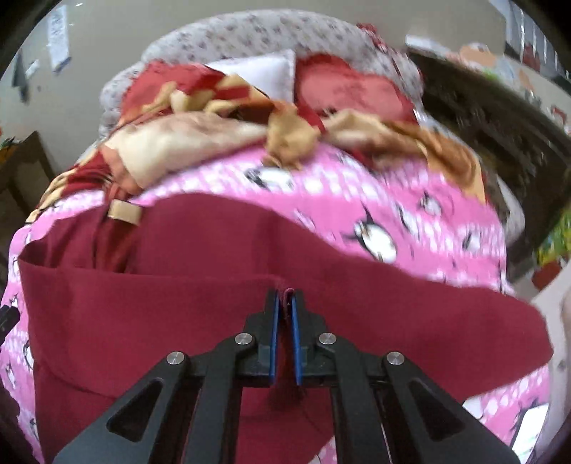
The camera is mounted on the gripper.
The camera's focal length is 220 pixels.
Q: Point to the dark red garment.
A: <214, 286>
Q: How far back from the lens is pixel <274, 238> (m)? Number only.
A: 0.167
